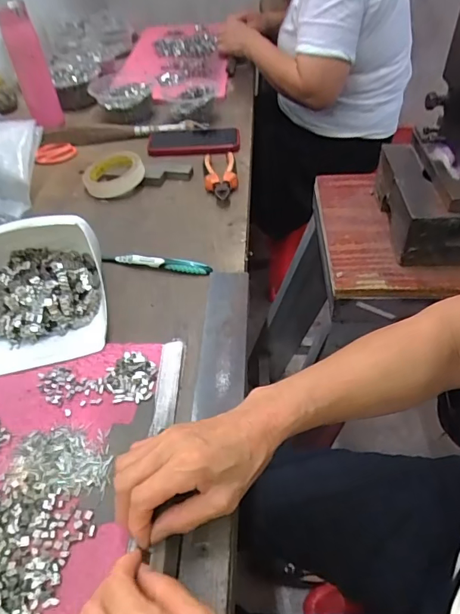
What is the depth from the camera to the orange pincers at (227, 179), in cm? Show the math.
Opposite edges: (225, 154), (225, 203)
Physical size across the view ≈ 7.9 cm
Apparent size = 203 - 154 = 49 px
Focal length ≈ 450 px
Distance from the camera = focal length · physical size / apparent size = 450 · 7.9 / 49 = 72.6 cm
